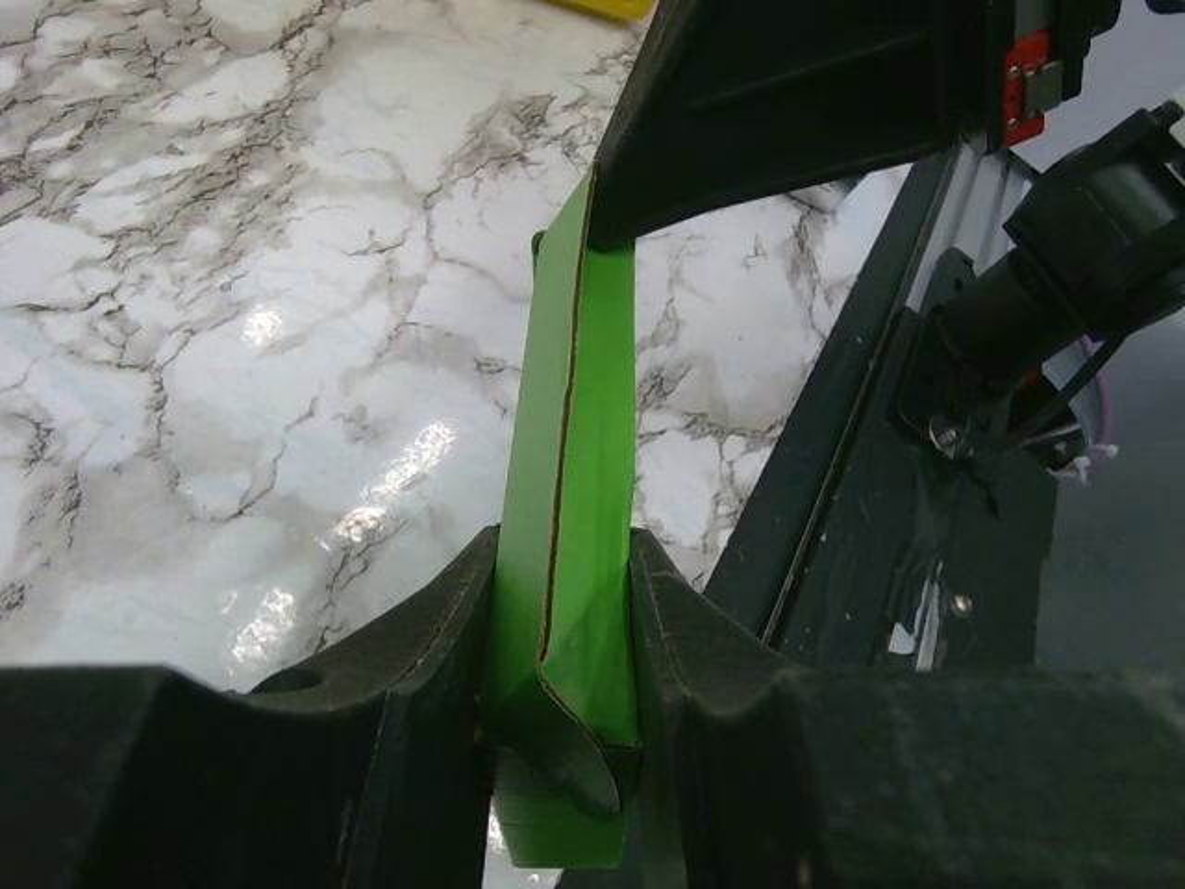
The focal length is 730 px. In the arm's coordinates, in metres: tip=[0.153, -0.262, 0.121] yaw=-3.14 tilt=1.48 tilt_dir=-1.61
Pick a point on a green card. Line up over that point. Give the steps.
Green card: pixel (578, 558)
Spot straight below the gripper: (566, 544)
Error right in the image ≈ -0.006 m
Error up in the image ≈ -0.015 m
Image right, in the arm's axes = (cos(yaw), sin(yaw)) = (cos(-3.14), sin(-3.14)) = (-1.000, -0.002)
Image up, in the arm's axes = (-sin(yaw), cos(yaw)) = (0.002, -1.000)
Move = error right · image right + error up · image up = -0.006 · (-1.000, -0.002) + (-0.015) · (0.002, -1.000) = (0.006, 0.015) m
Goal = tip + move = (0.153, -0.262) + (0.006, 0.015) = (0.159, -0.247) m
Length of the move = √(0.006² + 0.015²) = 0.016 m
Already lined up (within 0.02 m)? 0.016 < 0.02, so yes
